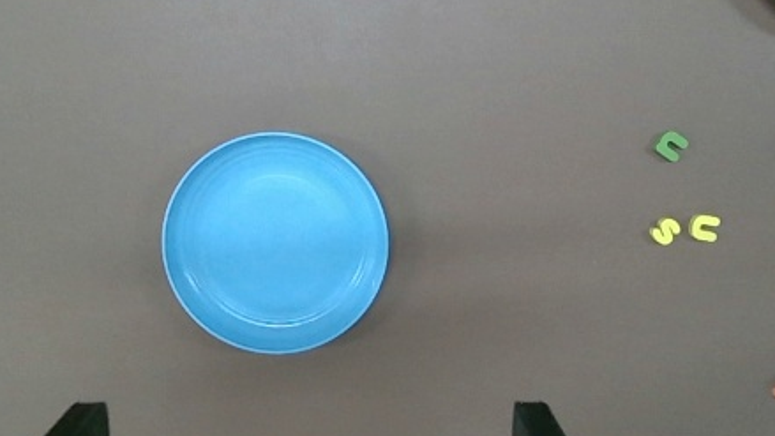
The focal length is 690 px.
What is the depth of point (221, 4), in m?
0.603
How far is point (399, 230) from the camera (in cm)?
62.3
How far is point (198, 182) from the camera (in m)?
0.605
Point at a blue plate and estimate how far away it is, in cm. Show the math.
Location: (274, 221)
Opposite edges: (163, 242), (387, 242)
Size in the image = 387 - 163 = 224 px
Actual size ≈ 19.7 cm
Depth = focal length · actual size / size in the image = 690 · 19.7 / 224 = 60.7 cm
